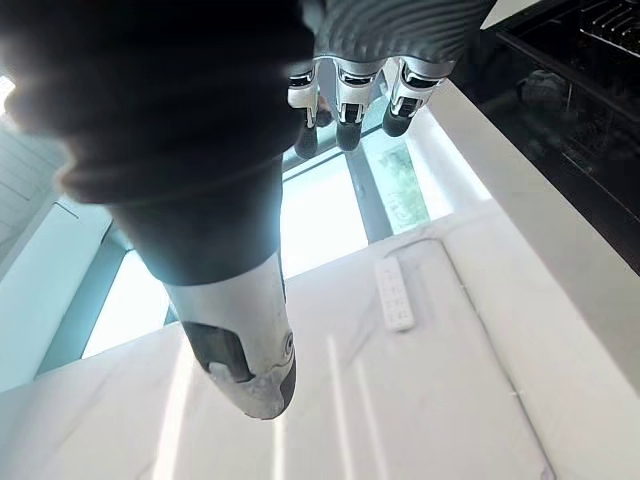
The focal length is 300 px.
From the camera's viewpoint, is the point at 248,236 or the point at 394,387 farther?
the point at 394,387

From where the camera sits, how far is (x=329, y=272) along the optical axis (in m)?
0.96

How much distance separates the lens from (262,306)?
0.07 meters

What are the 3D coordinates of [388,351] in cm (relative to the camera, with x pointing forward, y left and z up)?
(74.7, -18.8, -24.6)

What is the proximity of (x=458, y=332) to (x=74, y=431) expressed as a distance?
123.5 centimetres

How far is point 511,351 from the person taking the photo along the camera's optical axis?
2.022 ft

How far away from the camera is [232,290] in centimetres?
6.5

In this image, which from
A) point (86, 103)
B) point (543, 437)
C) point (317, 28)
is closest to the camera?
point (86, 103)

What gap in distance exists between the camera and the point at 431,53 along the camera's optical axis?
10.0cm

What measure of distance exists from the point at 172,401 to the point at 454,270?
2.942 feet

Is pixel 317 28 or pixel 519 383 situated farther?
pixel 519 383

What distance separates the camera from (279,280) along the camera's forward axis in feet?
0.24

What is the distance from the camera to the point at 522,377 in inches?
23.08

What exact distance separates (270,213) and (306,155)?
0.10 meters

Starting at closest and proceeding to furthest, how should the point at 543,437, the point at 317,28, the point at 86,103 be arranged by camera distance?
the point at 86,103
the point at 317,28
the point at 543,437

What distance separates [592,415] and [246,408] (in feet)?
0.99

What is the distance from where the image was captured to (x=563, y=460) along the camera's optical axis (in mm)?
451

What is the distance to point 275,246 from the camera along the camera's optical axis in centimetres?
7.0

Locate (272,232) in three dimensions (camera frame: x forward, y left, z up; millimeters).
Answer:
(68, 9, 4)

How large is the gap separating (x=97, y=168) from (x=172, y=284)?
0.085 feet

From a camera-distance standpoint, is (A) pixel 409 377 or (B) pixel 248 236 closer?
(B) pixel 248 236

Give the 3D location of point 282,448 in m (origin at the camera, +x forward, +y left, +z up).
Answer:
(0.709, 0.070, -0.461)

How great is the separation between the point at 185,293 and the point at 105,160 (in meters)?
0.03
